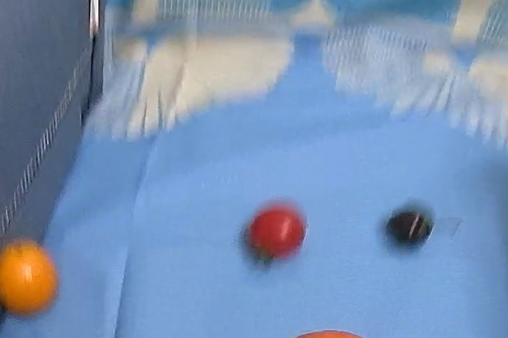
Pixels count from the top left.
(1) For someone facing the camera, would it be right to tell them the small orange at (24, 276) is on their left compared to the red tomato at (276, 232)?
[a] no
[b] yes
Solution: [a] no
(2) In the camera's image, would moving the small orange at (24, 276) straight to the right head it toward the red tomato at (276, 232)?
[a] yes
[b] no
Solution: [a] yes
